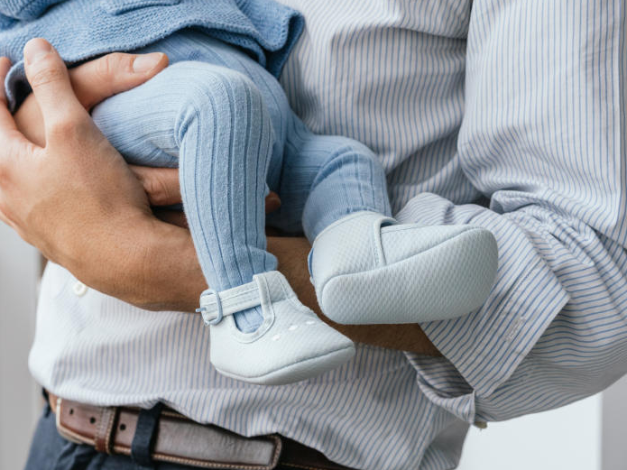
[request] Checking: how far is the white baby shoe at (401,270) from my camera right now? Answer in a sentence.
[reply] The distance from the camera to the white baby shoe at (401,270) is 66.1 cm.
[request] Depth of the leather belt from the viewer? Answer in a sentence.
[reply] The depth of the leather belt is 83.0 cm.
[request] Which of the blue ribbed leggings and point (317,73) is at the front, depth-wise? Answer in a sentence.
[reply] Between the blue ribbed leggings and point (317,73), the one more in the foreground is the blue ribbed leggings.
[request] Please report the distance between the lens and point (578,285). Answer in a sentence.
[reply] The z-distance from the camera to point (578,285) is 72.5 cm.
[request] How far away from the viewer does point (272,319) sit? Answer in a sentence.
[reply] Relative to the camera, point (272,319) sits at a depth of 66.9 cm.
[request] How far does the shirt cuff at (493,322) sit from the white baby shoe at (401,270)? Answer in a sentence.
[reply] Measured point to point, the white baby shoe at (401,270) and the shirt cuff at (493,322) are 11.5 cm apart.
